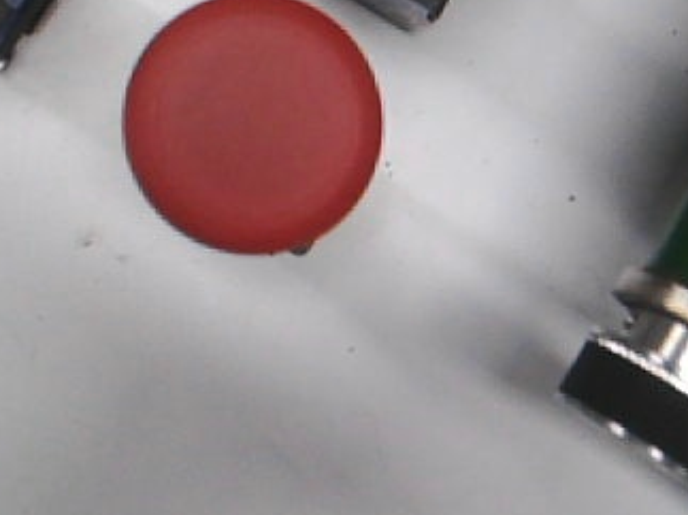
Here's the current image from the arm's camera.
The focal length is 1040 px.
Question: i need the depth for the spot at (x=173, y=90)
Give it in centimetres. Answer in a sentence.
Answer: In this image, the depth of the spot at (x=173, y=90) is roughly 14.8 centimetres.

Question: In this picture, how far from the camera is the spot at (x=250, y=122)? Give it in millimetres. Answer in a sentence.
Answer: The distance from the camera to the spot at (x=250, y=122) is 149 millimetres.

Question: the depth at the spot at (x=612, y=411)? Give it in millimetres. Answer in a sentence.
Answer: Looking through the camera, the spot at (x=612, y=411) is about 164 millimetres away.

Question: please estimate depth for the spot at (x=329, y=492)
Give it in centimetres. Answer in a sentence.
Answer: From the viewpoint of this photo, the spot at (x=329, y=492) is 22.8 centimetres away.

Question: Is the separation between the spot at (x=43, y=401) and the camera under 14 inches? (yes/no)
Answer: Yes.

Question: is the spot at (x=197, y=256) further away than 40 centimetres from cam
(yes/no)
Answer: No.

